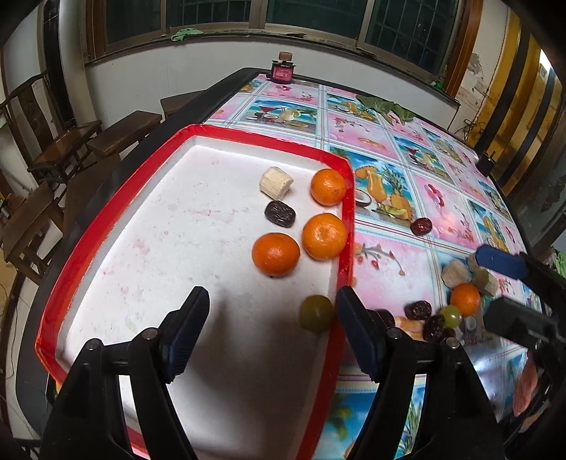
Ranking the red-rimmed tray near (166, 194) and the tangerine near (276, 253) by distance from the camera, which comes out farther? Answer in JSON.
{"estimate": "red-rimmed tray"}
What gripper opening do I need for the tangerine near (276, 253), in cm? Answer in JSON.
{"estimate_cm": 3.3}
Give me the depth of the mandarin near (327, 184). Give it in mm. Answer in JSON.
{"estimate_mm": 194}
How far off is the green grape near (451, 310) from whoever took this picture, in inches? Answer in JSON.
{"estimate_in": 5.5}
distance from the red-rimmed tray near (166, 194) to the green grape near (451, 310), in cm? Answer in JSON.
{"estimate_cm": 30.1}
